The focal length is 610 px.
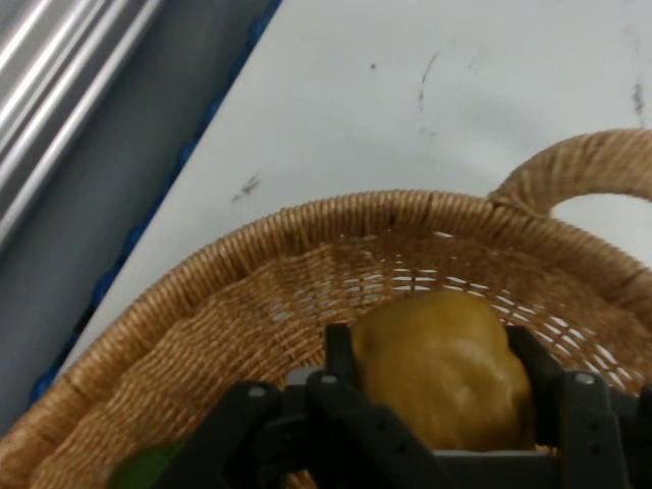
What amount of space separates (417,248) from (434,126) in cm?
10.3

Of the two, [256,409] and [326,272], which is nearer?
[256,409]

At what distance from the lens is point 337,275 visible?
10.56 inches

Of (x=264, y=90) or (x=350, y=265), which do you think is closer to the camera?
(x=350, y=265)

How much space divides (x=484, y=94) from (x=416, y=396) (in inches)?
9.34

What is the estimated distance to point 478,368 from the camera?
147mm

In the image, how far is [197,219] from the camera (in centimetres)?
32.8

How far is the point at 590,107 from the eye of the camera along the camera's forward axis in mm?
331

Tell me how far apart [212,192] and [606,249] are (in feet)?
0.65

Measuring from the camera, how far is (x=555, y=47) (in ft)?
1.14

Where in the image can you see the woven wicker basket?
(205, 336)

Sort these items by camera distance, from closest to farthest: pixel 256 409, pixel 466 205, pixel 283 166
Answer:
pixel 256 409 < pixel 466 205 < pixel 283 166

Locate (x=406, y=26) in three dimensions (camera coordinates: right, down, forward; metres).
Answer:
(0.047, -0.126, 0.360)

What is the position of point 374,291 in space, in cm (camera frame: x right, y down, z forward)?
(2.1, 2.1, 27.1)

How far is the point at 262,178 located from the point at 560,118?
0.16 m

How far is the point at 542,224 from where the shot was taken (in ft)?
0.77

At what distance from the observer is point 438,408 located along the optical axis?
0.14 m

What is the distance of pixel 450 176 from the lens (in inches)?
12.75

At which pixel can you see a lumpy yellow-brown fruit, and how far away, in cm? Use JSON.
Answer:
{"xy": [442, 367], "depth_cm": 14.7}
